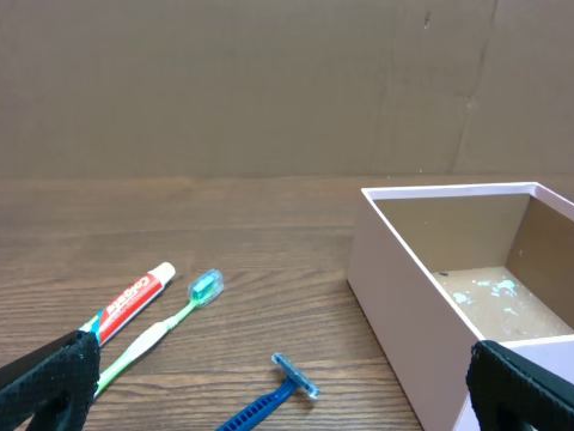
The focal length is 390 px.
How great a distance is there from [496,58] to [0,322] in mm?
687

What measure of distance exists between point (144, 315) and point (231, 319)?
7.7cm

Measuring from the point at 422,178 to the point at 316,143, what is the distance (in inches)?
7.40

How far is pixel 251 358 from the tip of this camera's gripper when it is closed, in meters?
0.226

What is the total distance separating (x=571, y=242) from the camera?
0.333m

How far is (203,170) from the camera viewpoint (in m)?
0.607

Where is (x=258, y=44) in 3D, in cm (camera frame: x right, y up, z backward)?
(-3.8, 23.0, -52.4)

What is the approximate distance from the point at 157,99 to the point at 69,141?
146 mm

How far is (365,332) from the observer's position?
1.103 ft

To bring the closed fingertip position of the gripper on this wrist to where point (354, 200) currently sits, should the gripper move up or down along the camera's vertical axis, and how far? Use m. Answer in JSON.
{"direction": "up", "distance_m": 0.055}

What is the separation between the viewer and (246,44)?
52.2cm

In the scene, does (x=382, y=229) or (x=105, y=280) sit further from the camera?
(x=105, y=280)

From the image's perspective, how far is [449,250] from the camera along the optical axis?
1.316 ft

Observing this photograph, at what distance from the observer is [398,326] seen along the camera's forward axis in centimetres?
28.4

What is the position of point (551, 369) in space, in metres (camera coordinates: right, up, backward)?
(0.130, -0.075, -0.190)

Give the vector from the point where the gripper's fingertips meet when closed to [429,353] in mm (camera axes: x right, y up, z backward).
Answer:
(91, -52, -145)

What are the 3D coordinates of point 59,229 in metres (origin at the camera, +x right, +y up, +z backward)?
(-0.272, -0.016, -0.458)

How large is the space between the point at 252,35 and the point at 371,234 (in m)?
0.341

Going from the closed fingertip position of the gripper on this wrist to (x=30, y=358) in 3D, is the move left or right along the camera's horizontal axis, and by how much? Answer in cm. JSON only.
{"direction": "left", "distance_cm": 4.8}

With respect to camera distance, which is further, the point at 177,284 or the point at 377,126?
the point at 377,126

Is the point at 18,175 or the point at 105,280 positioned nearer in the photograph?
the point at 105,280

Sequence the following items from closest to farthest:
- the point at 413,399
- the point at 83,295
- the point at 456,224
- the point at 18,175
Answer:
the point at 413,399 → the point at 83,295 → the point at 456,224 → the point at 18,175

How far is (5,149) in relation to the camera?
21.85 inches

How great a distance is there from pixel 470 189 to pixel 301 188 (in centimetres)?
26.6

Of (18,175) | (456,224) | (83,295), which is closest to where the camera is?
(83,295)

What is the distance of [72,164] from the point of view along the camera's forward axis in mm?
579

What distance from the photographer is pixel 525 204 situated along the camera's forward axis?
0.381 metres
